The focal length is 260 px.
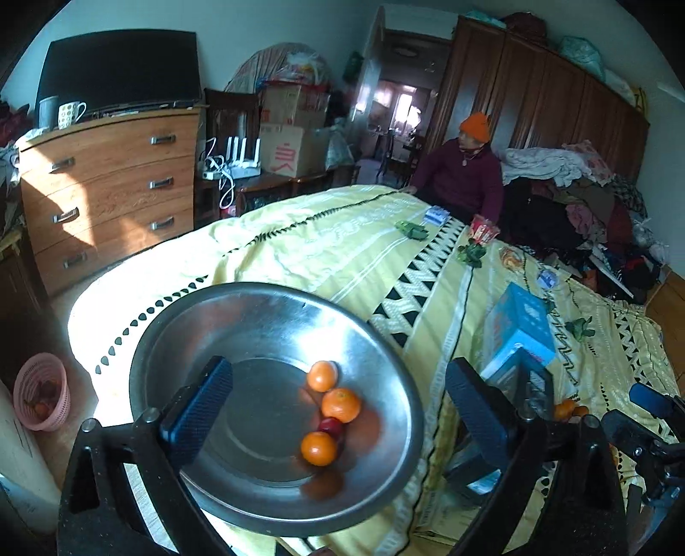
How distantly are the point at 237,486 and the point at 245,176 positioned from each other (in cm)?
148.8

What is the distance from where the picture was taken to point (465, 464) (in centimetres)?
19.0

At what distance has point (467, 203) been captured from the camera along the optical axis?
4.656 feet

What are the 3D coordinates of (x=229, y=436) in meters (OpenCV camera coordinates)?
(-0.119, 0.159, 0.225)

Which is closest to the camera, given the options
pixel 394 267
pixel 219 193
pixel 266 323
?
pixel 266 323

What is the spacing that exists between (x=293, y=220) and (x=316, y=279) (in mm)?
255

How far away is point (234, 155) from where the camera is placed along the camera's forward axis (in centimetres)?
130.9

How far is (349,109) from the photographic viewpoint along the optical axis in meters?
1.895

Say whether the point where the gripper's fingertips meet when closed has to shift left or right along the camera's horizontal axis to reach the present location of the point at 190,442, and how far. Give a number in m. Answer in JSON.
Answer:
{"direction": "left", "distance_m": 0.051}

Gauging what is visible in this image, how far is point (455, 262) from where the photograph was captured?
2.582 ft

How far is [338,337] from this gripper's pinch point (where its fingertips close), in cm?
21.2

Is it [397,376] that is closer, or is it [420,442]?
[420,442]

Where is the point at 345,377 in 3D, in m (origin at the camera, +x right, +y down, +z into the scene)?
(0.005, 0.119, 0.325)

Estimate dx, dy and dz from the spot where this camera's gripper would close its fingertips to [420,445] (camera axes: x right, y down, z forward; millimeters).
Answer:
(75, 121, 81)

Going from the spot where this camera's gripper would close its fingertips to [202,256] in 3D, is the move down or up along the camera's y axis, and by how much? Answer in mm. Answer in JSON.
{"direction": "up", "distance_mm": 89}

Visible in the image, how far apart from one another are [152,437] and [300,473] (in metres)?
0.221

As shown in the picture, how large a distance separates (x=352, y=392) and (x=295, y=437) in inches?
3.37

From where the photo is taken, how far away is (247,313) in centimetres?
31.1

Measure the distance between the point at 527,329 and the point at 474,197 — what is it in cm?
135.6

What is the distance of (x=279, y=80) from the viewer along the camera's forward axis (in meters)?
1.223

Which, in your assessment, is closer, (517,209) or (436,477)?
(436,477)

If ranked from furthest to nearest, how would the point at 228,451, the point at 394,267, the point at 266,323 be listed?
1. the point at 394,267
2. the point at 266,323
3. the point at 228,451

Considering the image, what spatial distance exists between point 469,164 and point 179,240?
1555 mm

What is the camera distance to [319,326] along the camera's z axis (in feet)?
1.127

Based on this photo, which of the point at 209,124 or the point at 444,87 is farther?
the point at 444,87

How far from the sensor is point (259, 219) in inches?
25.80

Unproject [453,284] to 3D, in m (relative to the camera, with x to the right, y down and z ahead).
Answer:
(0.293, 0.000, 0.654)
